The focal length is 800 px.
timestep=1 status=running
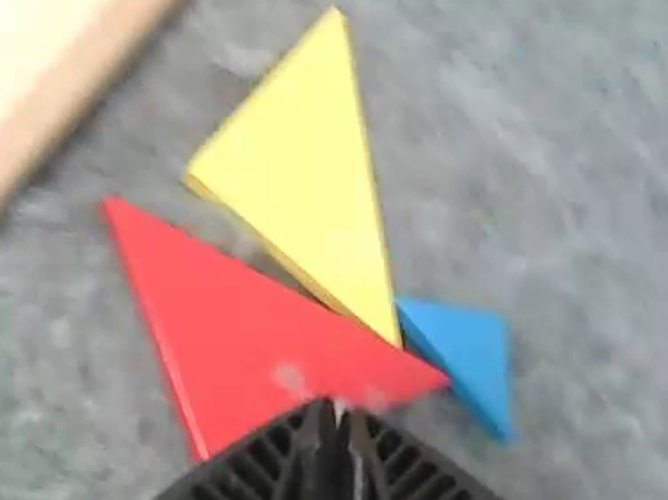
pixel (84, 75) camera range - 19.8 cm.
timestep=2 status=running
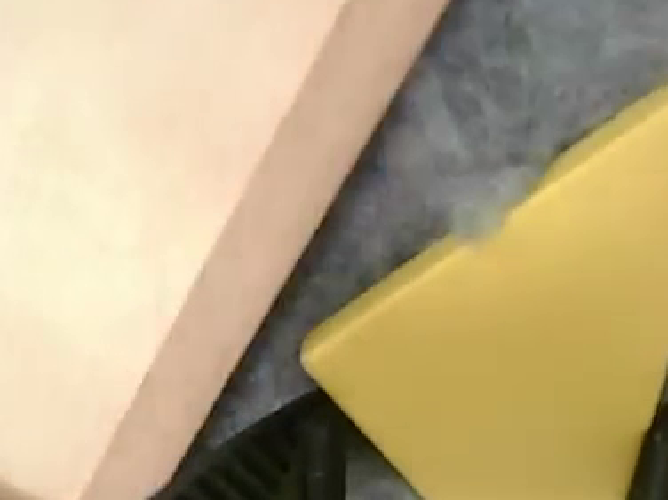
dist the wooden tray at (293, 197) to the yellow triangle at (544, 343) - 3.8 cm.
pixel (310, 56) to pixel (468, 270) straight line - 3.4 cm.
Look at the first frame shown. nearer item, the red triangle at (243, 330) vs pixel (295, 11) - The red triangle at (243, 330).
